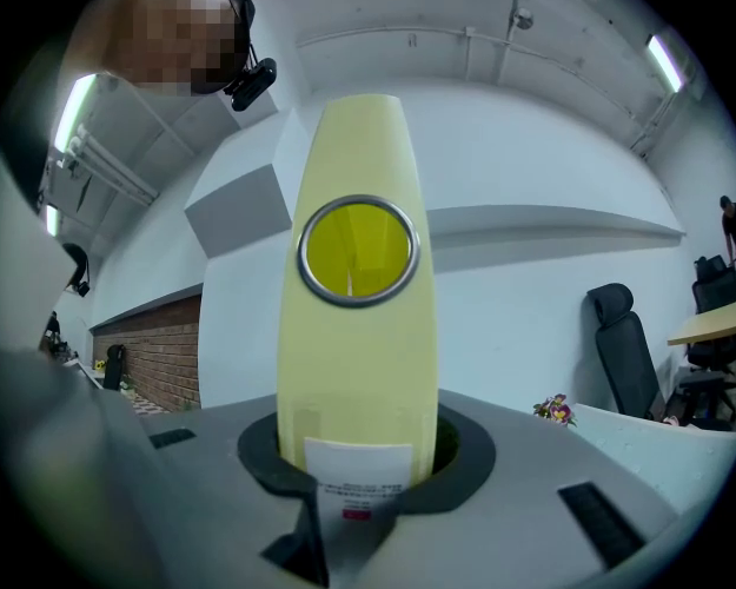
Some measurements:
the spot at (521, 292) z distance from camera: 54.4 cm.
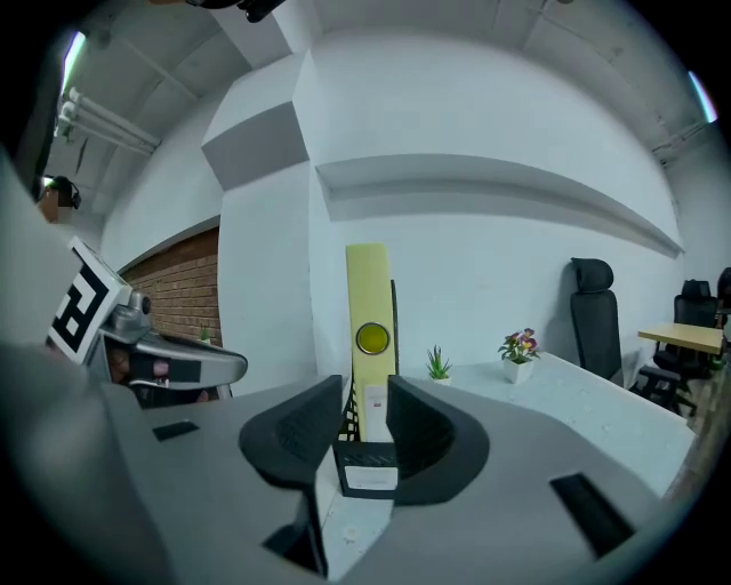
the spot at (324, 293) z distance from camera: 58.2 cm.
